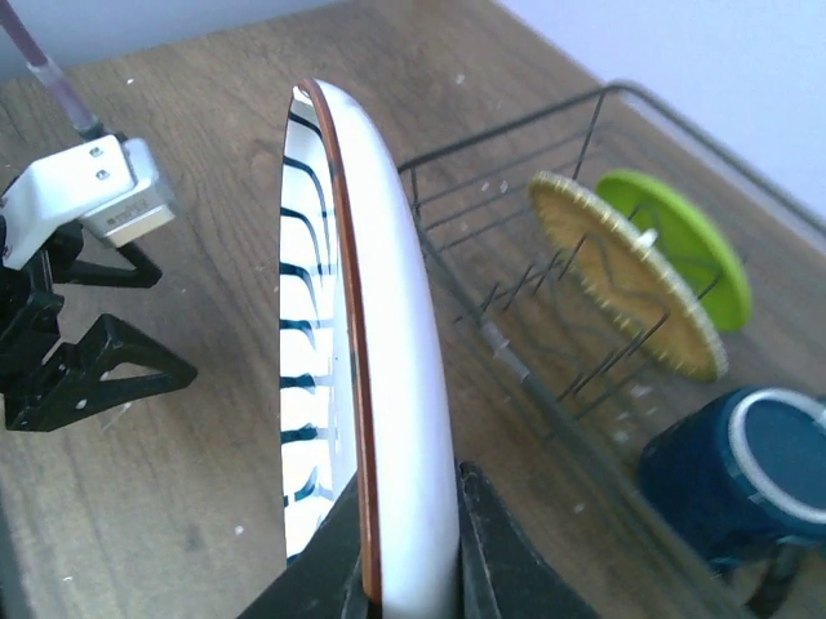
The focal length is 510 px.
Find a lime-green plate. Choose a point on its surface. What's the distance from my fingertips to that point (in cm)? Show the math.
Where the fingertips would meet: at (418, 491), depth: about 9.5 cm
Lime-green plate: at (701, 254), depth: about 34.1 cm
Ahead = object depth - fingertip depth = 34.1 - 9.5 = 24.6 cm
Right of the fingertips: about 19.7 cm
Down from the fingertips: about -7.2 cm
Straight-line distance = sqrt(ahead^2 + right^2 + down^2) = sqrt(24.6^2 + 19.7^2 + (-7.2)^2) = 32.3 cm
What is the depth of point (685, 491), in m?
0.29
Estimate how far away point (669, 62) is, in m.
0.54
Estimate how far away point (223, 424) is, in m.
0.35
